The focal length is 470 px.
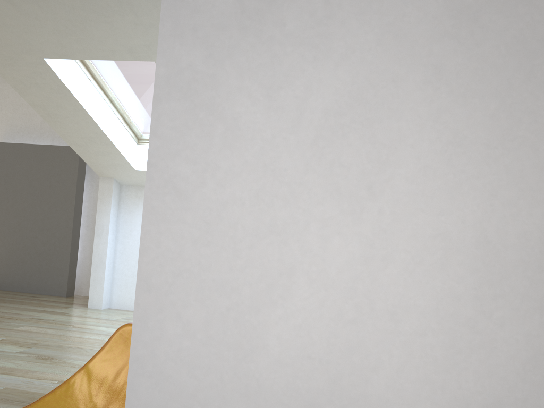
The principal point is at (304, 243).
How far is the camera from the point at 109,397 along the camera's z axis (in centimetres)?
141

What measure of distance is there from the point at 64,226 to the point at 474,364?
7.68m

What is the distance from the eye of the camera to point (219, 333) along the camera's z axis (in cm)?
27

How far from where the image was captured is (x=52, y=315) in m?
5.39

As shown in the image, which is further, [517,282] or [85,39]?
[85,39]

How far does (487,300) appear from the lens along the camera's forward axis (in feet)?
0.82

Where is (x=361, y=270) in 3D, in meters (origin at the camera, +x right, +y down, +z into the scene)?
(0.03, 0.01, 0.26)

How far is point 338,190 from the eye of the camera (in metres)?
0.26

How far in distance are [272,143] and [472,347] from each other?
16cm

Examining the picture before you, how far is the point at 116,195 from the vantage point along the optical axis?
6.24 m

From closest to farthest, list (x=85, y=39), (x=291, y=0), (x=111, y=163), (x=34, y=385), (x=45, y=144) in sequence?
1. (x=291, y=0)
2. (x=34, y=385)
3. (x=85, y=39)
4. (x=111, y=163)
5. (x=45, y=144)

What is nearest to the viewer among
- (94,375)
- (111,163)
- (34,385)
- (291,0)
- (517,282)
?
(517,282)

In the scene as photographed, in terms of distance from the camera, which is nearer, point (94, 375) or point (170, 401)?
point (170, 401)

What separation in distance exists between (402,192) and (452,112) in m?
0.05

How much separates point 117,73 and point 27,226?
3529 millimetres

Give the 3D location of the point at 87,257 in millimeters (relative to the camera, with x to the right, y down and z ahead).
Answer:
(-3350, 220, 7270)

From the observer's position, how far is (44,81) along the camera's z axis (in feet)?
14.7

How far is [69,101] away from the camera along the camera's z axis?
4.71 m

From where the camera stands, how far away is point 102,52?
400cm

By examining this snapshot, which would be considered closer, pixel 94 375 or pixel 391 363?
pixel 391 363

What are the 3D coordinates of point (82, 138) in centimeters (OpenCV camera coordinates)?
(-252, -118, 534)

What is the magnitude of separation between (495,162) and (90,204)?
7.84 m

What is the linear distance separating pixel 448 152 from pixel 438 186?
19mm
